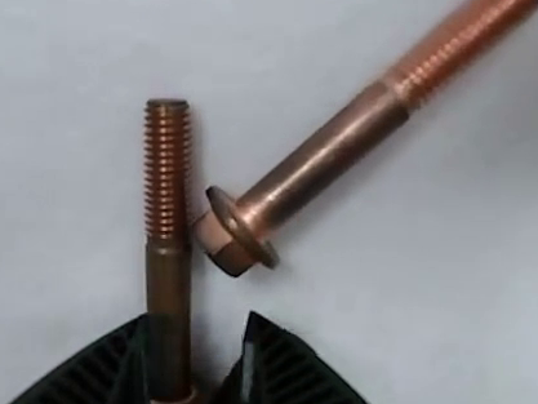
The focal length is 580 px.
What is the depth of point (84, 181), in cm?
12.6
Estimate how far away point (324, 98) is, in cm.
11.7
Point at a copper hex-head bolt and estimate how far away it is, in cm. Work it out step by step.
Location: (235, 231)
Edges: (208, 252), (536, 8)
Apparent size = sqrt((536 - 208)**2 + (252 - 8)**2) = 409 px
Actual size ~ 7.4 cm
Depth = focal length * actual size / apparent size = 580 * 7.4 / 409 = 10.5 cm
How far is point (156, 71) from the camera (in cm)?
11.7
